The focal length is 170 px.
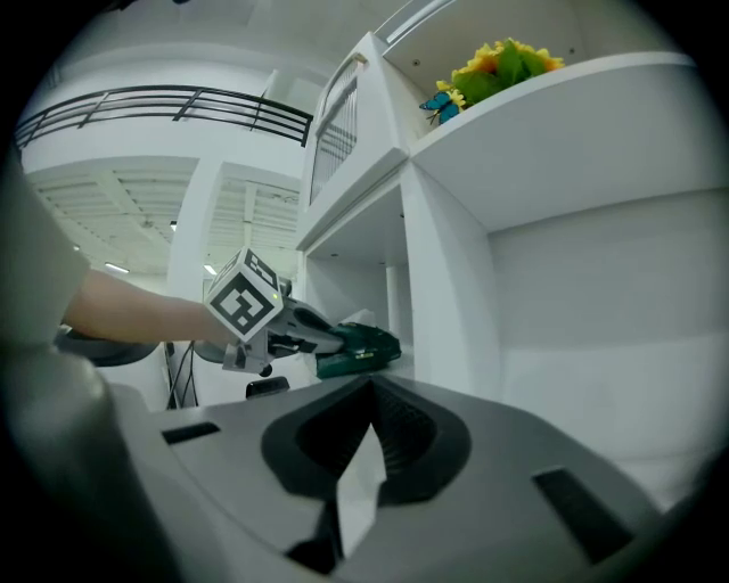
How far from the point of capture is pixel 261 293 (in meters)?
0.158

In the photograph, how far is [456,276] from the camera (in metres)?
0.149

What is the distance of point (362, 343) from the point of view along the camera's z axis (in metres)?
0.272

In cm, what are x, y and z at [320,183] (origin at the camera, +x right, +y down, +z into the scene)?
(-8.2, -19.2, 27.5)

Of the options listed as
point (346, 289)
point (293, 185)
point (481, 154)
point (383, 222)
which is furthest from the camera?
point (293, 185)

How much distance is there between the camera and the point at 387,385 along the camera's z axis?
89 mm

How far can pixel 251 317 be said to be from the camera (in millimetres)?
160

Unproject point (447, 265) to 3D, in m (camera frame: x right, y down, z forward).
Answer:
(0.069, -0.021, 0.139)

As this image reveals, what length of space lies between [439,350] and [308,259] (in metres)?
0.302

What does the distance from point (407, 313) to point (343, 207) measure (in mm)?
303

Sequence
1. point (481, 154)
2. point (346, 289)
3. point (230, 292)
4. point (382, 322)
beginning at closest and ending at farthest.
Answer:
1. point (481, 154)
2. point (230, 292)
3. point (346, 289)
4. point (382, 322)

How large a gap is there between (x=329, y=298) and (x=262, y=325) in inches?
7.85

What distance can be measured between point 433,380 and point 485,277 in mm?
187

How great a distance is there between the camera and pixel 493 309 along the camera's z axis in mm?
236

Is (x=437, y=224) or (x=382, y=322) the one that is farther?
(x=382, y=322)

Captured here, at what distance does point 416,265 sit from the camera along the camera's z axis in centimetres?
12.5

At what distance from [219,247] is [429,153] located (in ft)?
13.419

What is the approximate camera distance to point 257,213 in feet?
6.928

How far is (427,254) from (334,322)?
28.3cm

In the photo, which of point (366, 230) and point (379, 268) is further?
point (379, 268)

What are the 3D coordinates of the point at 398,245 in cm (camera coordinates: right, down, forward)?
(5.7, -8.2, 30.3)

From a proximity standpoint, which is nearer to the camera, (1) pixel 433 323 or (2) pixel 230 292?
(1) pixel 433 323

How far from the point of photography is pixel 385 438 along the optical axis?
8.5 cm
